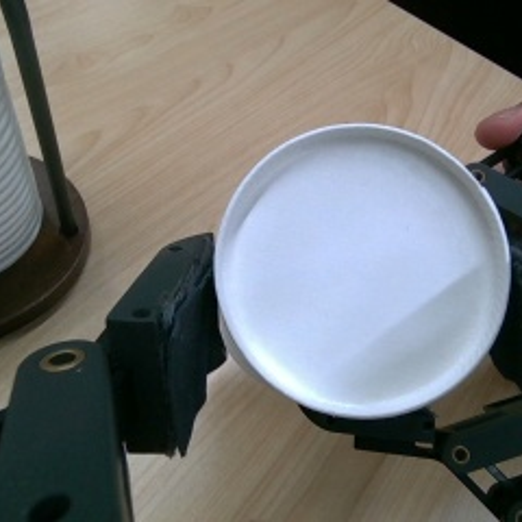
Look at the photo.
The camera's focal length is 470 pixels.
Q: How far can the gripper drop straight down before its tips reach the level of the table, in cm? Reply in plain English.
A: I'd estimate 11.3 centimeters.
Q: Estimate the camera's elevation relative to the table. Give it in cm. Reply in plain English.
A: The camera is at 20.5 centimeters.
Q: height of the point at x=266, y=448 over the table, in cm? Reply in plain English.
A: Its height is 0.0 centimeters.
